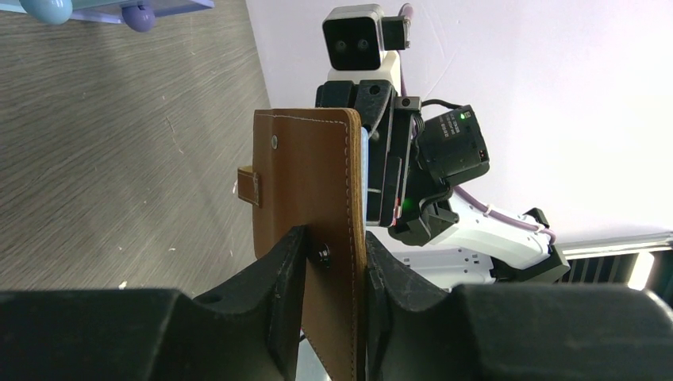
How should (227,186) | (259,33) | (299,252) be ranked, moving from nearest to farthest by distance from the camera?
1. (299,252)
2. (227,186)
3. (259,33)

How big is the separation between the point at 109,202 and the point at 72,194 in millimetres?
29

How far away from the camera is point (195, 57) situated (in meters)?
0.385

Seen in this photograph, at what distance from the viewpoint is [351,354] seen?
0.376ft

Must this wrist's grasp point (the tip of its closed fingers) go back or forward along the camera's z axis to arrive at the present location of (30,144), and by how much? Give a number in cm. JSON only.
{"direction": "forward", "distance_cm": 3.1}

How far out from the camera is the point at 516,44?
2.180 ft

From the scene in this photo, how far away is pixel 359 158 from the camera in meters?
0.110

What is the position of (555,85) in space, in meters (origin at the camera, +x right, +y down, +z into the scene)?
(0.450, -0.218, 0.699)

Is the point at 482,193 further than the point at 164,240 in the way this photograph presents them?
Yes

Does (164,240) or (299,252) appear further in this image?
(164,240)

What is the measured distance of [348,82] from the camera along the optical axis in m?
0.244

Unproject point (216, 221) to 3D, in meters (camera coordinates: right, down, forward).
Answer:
(-0.136, 0.034, 0.387)

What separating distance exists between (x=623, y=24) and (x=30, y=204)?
0.906 metres

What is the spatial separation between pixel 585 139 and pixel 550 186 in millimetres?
125

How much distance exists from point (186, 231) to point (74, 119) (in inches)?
5.61

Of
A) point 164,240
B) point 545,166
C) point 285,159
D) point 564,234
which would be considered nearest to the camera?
point 285,159

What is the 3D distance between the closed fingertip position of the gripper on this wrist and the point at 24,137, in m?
0.169

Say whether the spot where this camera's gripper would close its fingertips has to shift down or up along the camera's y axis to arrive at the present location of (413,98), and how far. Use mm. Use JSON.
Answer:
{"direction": "up", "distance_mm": 86}

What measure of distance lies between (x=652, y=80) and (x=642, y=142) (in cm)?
13.7

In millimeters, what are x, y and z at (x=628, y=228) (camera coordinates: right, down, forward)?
(739, 94, 859)

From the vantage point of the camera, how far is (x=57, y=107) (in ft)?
0.654

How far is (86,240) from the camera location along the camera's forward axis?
208mm

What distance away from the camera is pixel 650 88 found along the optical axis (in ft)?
2.293

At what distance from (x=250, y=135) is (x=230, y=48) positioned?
12.9 cm

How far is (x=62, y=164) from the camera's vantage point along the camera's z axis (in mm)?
198

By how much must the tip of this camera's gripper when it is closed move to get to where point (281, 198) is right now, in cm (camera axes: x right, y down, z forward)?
(-2.2, -1.5, 0.6)

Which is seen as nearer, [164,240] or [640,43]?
[164,240]
